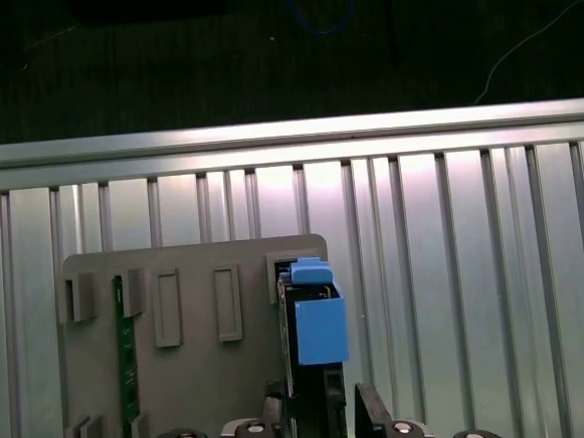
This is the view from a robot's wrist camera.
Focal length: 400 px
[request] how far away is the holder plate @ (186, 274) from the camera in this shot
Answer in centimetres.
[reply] I'd estimate 30.8 cm.
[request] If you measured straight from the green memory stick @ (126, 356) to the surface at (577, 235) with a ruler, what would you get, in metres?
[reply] 0.375 m or so.
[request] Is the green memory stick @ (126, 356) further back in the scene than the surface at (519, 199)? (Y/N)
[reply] N
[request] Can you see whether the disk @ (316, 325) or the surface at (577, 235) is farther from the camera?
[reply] It would be the surface at (577, 235).
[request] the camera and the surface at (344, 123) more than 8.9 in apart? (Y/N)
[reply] Y
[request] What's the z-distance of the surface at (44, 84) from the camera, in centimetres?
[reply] 114.6 cm, roughly.
